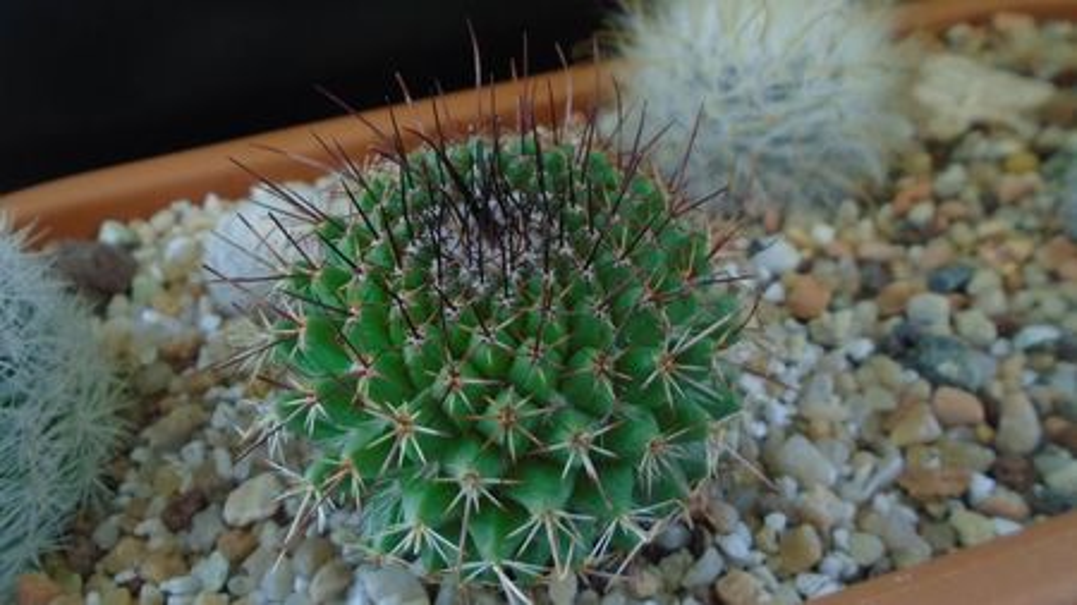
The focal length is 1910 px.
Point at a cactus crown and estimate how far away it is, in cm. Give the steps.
Pixel: (506, 347)
Edge pixels: (343, 156), (645, 539)
Size in pixels = √((645 − 343)² + (539 − 156)²) = 488 px
True size ≈ 7.5 cm
Distance from the camera = focal length × true size ÷ size in pixels = 1910 × 7.5 ÷ 488 = 29.4 cm
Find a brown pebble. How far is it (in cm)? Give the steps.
Pixel: (96, 266)
Edge pixels: (53, 254), (132, 278)
Size in pixels = √((132 − 53)² + (278 − 254)²) = 83 px
True size ≈ 1.7 cm
Distance from the camera = focal length × true size ÷ size in pixels = 1910 × 1.7 ÷ 83 = 39.1 cm
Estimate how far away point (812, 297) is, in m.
0.38
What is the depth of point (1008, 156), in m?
0.42
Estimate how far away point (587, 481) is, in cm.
29.5
